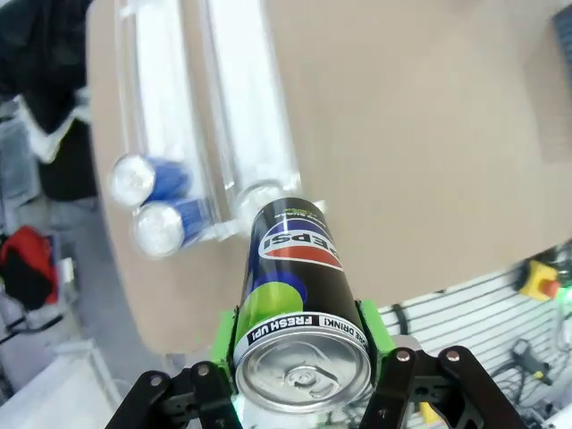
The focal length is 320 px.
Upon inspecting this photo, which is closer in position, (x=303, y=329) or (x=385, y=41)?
(x=303, y=329)

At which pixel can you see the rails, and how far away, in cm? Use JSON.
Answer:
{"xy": [242, 107], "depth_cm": 40.2}

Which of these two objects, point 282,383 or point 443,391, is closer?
point 443,391

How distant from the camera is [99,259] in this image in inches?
52.34

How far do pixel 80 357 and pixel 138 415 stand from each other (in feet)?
5.75

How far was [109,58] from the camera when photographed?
0.39 m

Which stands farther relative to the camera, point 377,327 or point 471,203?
point 471,203

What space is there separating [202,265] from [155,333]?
0.450 ft

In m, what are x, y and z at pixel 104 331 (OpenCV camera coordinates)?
(-0.938, 0.497, 1.373)

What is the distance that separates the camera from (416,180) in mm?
429

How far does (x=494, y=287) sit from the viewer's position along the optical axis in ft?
1.99

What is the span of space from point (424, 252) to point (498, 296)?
1.093ft

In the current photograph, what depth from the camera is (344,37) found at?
396 mm

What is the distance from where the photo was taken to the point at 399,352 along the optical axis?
0.338 ft

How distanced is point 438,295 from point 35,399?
161.7 centimetres

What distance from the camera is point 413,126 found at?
1.371ft

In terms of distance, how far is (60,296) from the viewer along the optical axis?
1188 mm

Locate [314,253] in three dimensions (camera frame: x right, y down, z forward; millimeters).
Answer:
(10, 10, 149)
